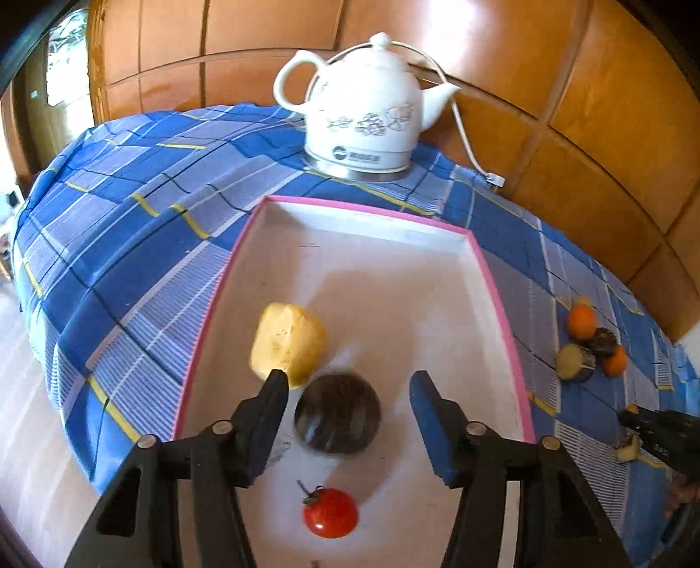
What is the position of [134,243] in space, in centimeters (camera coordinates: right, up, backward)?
(-17.3, 5.0, -16.3)

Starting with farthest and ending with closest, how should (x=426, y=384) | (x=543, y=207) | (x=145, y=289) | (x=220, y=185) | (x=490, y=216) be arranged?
(x=543, y=207), (x=490, y=216), (x=220, y=185), (x=145, y=289), (x=426, y=384)

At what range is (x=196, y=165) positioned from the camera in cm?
26.4

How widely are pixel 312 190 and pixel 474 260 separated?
0.601ft

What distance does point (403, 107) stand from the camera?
0.24 metres

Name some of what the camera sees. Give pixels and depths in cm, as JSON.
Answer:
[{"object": "white electric kettle", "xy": [365, 118], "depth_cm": 24.3}, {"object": "dark round fruit", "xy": [337, 415], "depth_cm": 11.5}, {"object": "red cherry tomato", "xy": [330, 512], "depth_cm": 9.0}, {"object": "pink-rimmed white tray", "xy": [495, 303], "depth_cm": 17.7}]

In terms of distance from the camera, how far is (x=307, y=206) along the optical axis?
213 millimetres

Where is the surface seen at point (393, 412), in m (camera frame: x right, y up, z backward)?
(0.026, -0.063, -0.146)

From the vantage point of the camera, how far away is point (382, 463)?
5.01 inches

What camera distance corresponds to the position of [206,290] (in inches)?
7.03

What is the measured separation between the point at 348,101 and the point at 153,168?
0.968 ft

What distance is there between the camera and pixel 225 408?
0.13 m

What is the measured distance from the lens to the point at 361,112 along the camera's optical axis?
240 mm

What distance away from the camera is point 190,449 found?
6.2 centimetres

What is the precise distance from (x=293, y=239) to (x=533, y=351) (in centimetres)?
23.4

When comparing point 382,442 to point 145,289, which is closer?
point 382,442

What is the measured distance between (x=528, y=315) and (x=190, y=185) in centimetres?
39.2

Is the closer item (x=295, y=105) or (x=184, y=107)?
(x=295, y=105)
